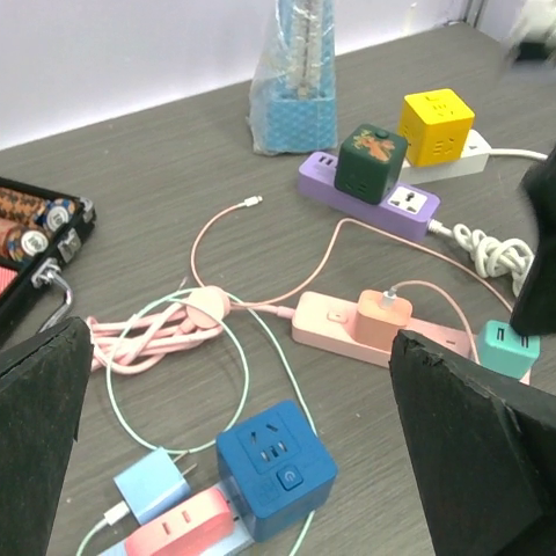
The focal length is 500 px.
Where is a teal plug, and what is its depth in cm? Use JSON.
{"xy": [509, 350], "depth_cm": 37.7}
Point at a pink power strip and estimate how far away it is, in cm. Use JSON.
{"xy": [324, 317], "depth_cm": 45.2}
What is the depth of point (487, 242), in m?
0.490
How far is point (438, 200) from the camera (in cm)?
54.4
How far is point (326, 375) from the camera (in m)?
0.445
